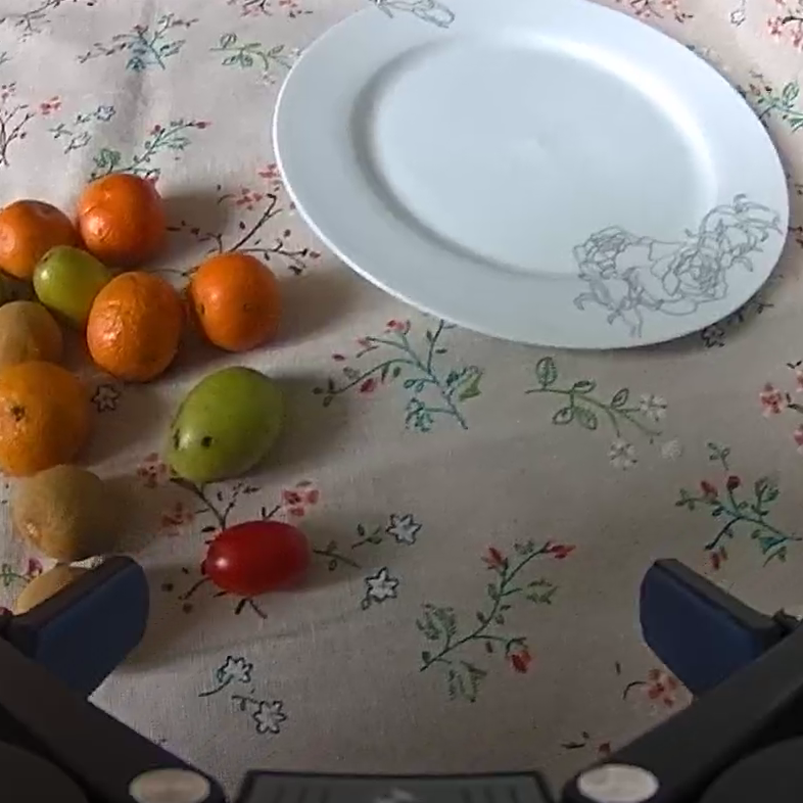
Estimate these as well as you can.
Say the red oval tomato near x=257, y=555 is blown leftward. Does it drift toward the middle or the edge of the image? the edge
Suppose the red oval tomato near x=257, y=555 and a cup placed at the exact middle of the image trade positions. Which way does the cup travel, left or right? left
